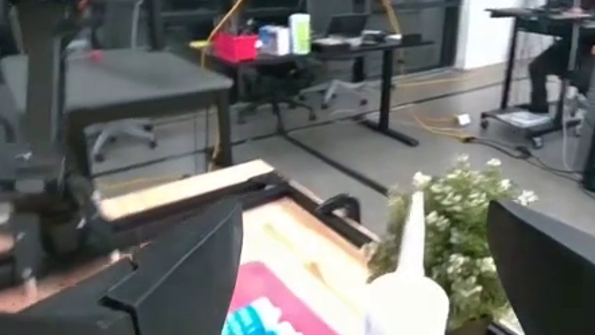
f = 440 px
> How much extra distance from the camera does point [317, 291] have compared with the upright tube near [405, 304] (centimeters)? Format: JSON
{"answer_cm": 34.4}
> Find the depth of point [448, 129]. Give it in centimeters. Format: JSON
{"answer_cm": 350.5}
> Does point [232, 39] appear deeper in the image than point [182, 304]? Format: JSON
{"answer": true}
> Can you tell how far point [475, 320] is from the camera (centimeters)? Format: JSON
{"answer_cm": 43.7}
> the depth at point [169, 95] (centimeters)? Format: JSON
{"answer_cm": 102.2}
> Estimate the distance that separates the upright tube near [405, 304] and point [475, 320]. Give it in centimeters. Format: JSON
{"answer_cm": 22.6}
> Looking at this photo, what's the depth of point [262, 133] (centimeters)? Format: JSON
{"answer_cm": 352.1}
